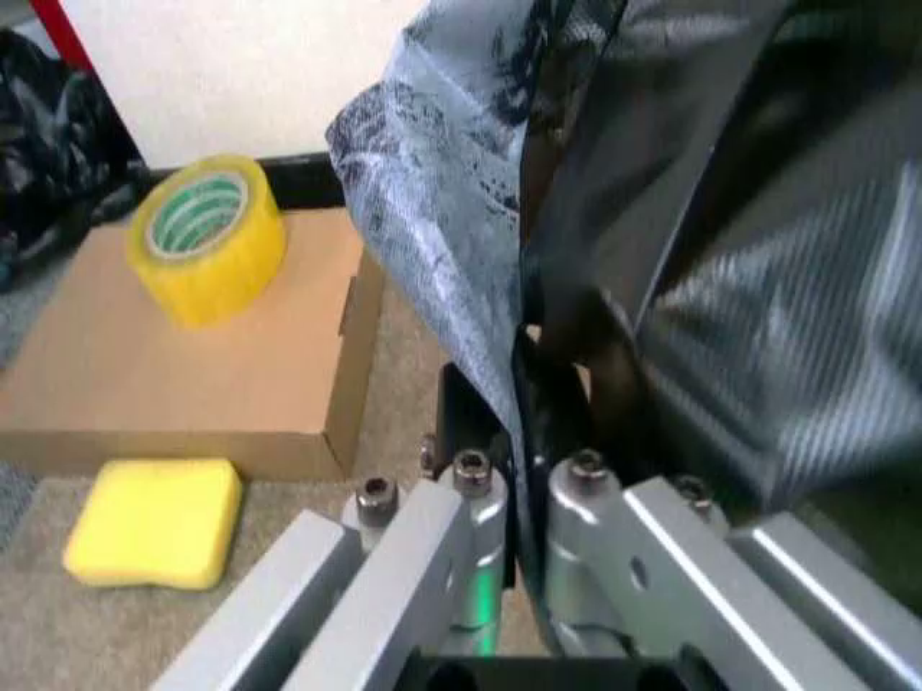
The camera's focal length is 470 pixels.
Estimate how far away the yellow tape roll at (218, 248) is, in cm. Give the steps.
Physical span ≈ 12.6 cm
Edges: (169, 179), (253, 297)
Apparent span = √((253 - 169)² + (297 - 179)²) = 145 px
Distance = focal length · physical span / apparent span = 470 · 12.6 / 145 = 40.8 cm
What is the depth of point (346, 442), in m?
0.381
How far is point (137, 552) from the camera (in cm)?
35.8
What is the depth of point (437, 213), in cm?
12.8
